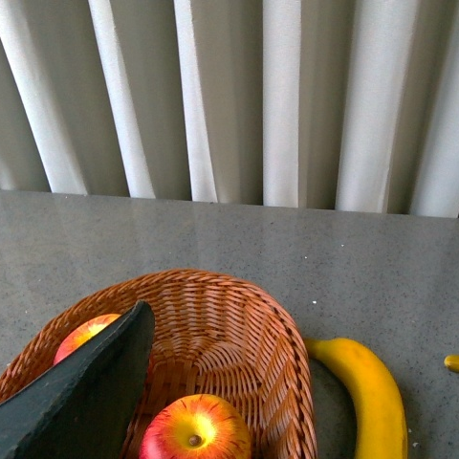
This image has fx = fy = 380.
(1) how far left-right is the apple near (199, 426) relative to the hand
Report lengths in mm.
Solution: 55 mm left
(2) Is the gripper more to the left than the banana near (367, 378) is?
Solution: yep
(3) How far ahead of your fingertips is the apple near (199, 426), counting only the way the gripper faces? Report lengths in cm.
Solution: ~7.5 cm
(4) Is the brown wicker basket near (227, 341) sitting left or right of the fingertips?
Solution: left
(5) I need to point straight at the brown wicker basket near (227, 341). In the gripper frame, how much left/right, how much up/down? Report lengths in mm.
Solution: 53 mm left, 221 mm down
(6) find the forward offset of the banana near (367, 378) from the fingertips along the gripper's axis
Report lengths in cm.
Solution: ~14.8 cm
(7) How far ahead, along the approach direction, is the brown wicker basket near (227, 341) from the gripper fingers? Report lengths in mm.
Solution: ~207 mm
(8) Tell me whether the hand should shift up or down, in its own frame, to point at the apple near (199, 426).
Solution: down
